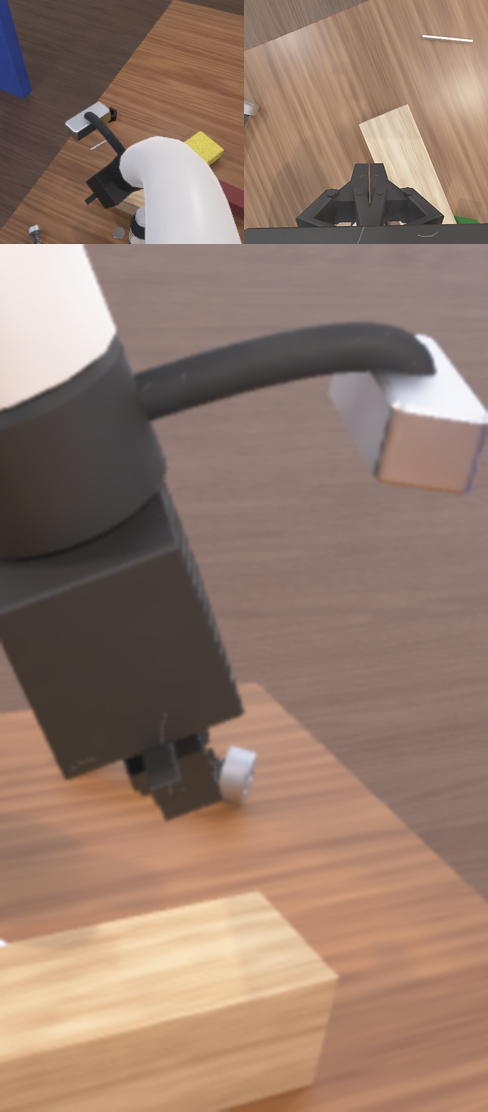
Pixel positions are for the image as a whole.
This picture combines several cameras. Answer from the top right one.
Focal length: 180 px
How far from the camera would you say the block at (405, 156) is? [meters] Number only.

0.165

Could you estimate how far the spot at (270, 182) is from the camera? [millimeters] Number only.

215

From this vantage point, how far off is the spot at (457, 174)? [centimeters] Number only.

20.8

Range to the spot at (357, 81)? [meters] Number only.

0.207

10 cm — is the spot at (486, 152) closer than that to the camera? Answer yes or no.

no

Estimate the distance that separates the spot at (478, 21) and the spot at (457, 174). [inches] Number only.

6.9

